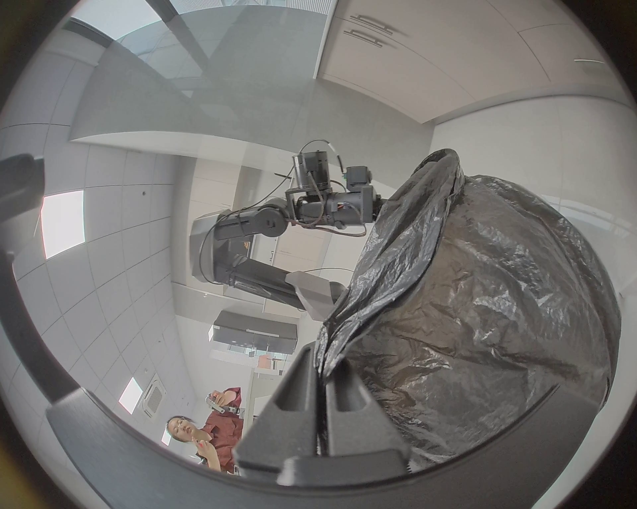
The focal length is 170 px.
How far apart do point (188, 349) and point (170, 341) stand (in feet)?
2.264

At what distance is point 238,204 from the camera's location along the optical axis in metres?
2.477

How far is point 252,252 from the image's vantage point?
281.8 centimetres

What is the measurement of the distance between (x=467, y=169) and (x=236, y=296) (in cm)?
352.1

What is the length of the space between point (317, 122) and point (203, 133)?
0.589 meters

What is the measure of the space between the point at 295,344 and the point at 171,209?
3.427 meters

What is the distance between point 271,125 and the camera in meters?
0.711

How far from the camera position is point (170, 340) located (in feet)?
8.950

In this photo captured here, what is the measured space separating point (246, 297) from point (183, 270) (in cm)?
133.2

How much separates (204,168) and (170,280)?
7.355ft

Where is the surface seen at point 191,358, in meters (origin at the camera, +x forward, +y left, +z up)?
(3.363, 3.235, -2.681)

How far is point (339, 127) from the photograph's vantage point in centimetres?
75.9

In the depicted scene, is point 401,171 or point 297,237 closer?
point 401,171

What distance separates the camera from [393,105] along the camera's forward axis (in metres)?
0.722

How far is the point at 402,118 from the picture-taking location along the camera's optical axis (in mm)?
770

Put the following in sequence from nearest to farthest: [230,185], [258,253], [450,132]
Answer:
[450,132]
[230,185]
[258,253]

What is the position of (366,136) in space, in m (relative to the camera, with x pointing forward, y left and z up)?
(0.790, -0.261, 0.630)

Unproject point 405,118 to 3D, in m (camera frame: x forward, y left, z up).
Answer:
(0.770, -0.516, 0.795)

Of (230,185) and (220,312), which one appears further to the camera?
(220,312)

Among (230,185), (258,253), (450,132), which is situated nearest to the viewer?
(450,132)

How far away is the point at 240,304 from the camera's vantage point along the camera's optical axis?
309.9cm

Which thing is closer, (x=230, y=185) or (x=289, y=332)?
(x=230, y=185)

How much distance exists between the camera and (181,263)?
8.842 feet
